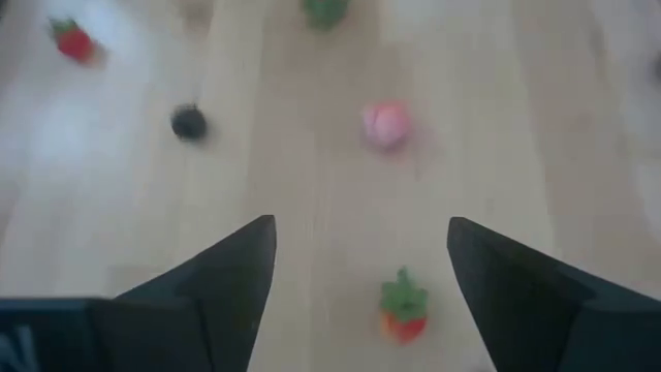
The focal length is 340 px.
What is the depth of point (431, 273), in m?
0.193
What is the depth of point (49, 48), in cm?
31.0
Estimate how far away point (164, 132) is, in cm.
25.5
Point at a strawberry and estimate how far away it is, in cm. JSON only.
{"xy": [403, 296], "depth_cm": 18.2}
